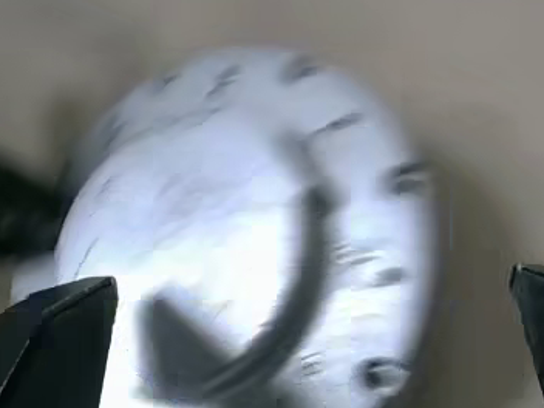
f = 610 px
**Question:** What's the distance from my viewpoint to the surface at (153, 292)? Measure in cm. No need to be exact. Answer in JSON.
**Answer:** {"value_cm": 13}

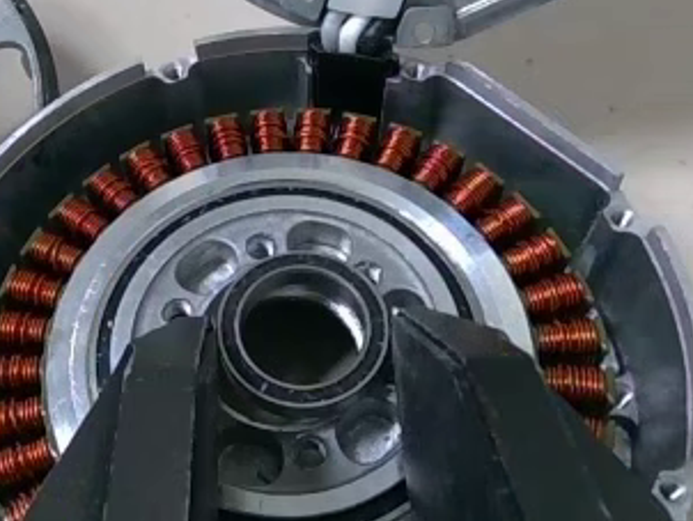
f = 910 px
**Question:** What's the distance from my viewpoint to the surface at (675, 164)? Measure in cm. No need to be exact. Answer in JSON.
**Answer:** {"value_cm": 16}

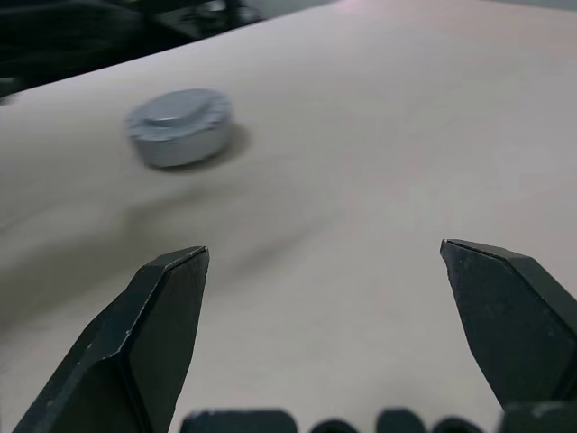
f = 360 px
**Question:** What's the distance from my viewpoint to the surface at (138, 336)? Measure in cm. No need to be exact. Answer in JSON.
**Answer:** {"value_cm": 6}

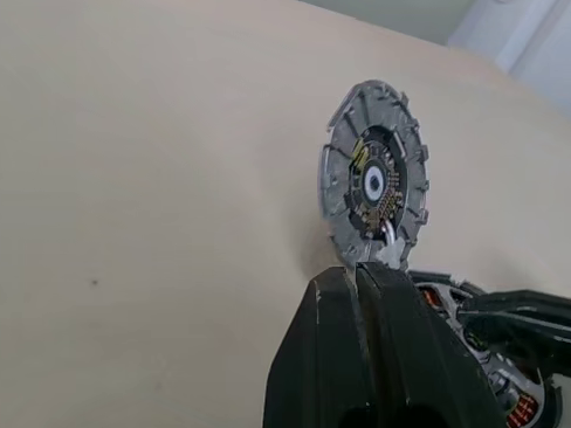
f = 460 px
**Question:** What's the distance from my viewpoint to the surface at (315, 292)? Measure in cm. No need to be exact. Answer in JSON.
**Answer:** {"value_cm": 8}

